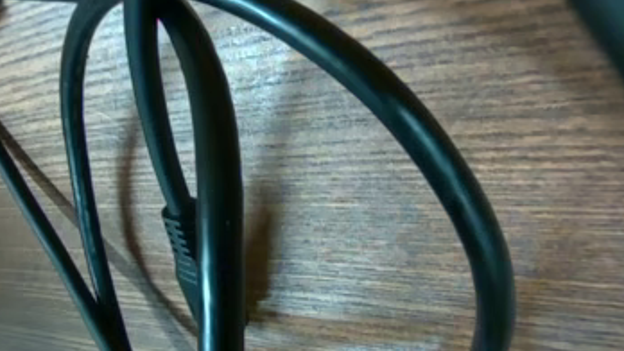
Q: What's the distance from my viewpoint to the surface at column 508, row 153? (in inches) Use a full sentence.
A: The surface at column 508, row 153 sits 4.5 inches from the camera.
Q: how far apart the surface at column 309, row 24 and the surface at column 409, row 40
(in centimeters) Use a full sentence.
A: The real-world distance between the surface at column 309, row 24 and the surface at column 409, row 40 is approximately 3.5 centimeters.
